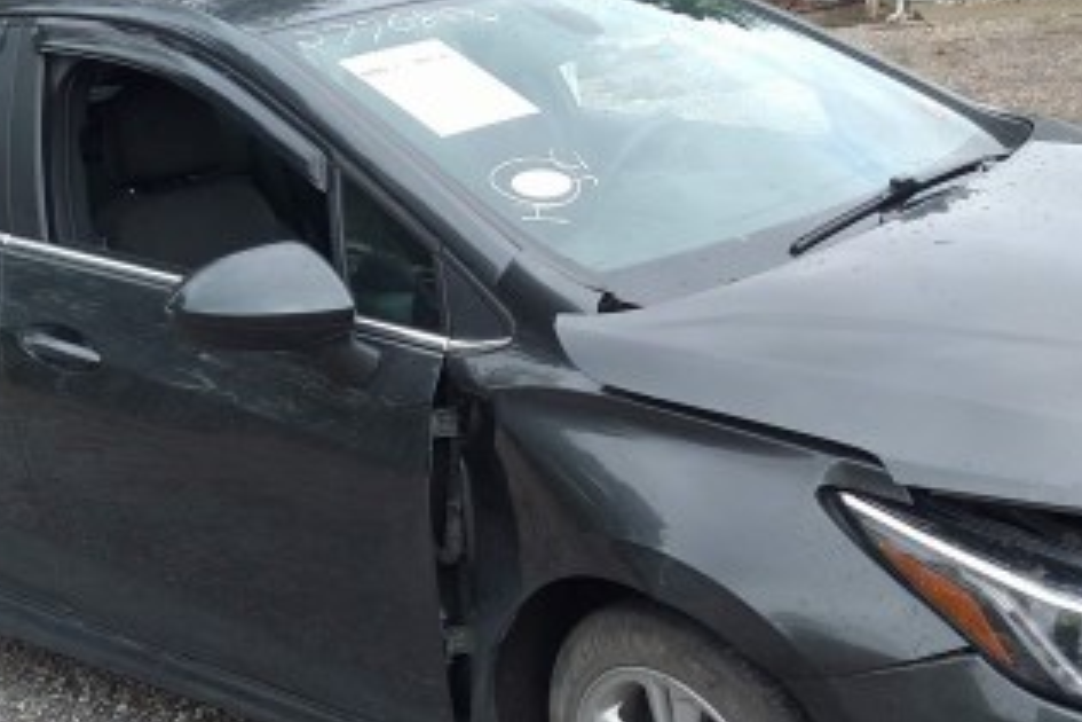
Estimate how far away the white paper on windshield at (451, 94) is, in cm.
281.4
